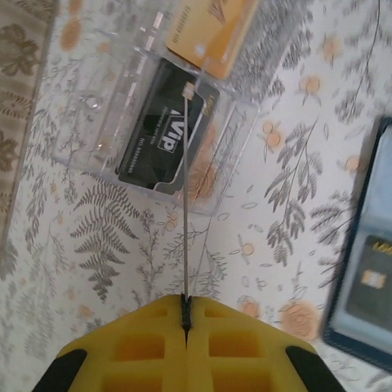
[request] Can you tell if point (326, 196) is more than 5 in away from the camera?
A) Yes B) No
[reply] A) Yes
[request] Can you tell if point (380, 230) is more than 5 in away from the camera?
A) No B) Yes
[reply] B) Yes
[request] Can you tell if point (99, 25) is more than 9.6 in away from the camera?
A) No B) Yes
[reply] B) Yes
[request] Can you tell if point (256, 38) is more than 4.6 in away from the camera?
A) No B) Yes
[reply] B) Yes
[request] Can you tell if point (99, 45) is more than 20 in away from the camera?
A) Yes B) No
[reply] B) No
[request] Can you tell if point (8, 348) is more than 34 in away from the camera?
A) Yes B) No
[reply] B) No
